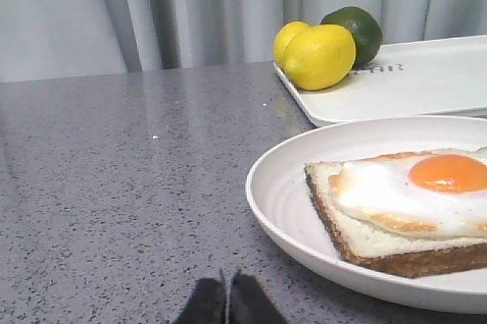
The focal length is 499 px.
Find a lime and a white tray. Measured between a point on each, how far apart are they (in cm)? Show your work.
Lime: pixel (356, 28), depth ≈ 55.2 cm
White tray: pixel (468, 73), depth ≈ 54.0 cm
Gap in the image plane ≈ 12.9 cm
Depth gap = 55.2 - 54.0 = 1.2 cm
Straight-line distance = sqrt(gap in the image plane^2 + depth gap^2) = sqrt(12.9^2 + 1.2^2) = 13.0 cm
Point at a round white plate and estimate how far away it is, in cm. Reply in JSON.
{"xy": [288, 210], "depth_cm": 29.2}
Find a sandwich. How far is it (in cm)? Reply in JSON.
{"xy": [438, 206], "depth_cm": 24.4}
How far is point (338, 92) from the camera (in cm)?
51.2
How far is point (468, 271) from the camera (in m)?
0.230
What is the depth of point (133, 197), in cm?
33.8
